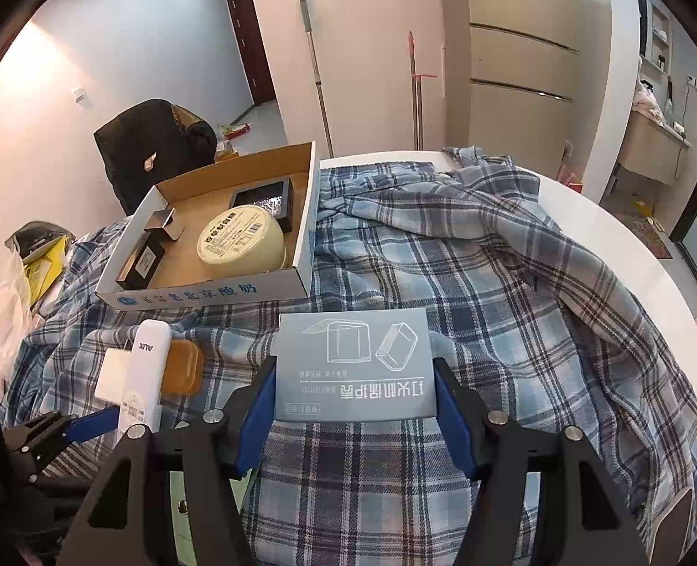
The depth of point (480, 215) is 19.8 cm.
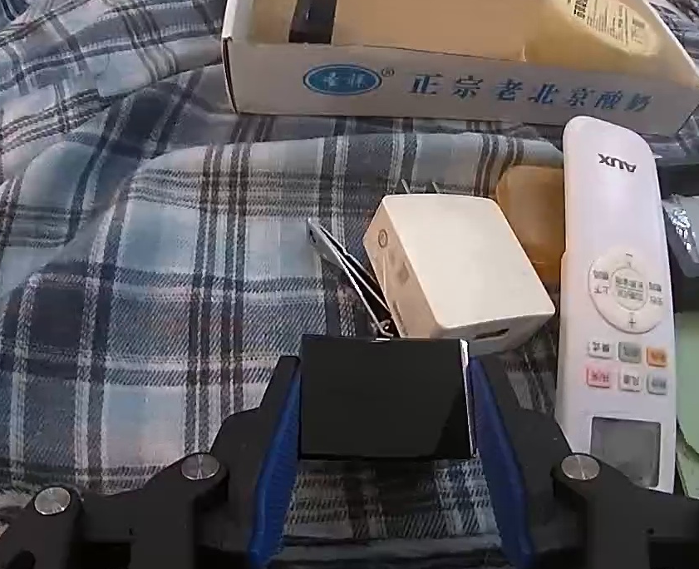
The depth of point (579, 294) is 14.0 cm.
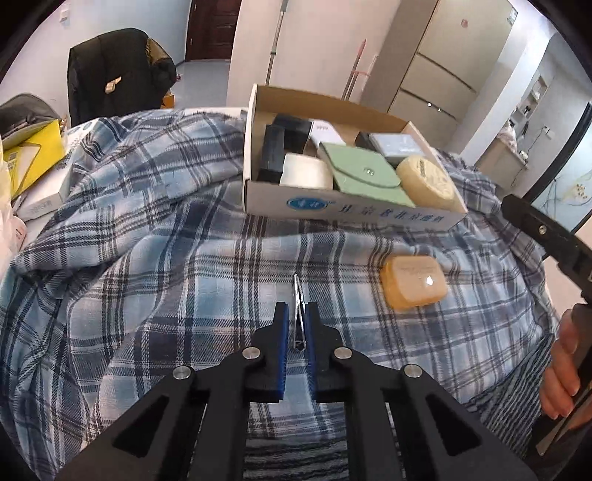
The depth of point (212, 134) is 19.7 cm.
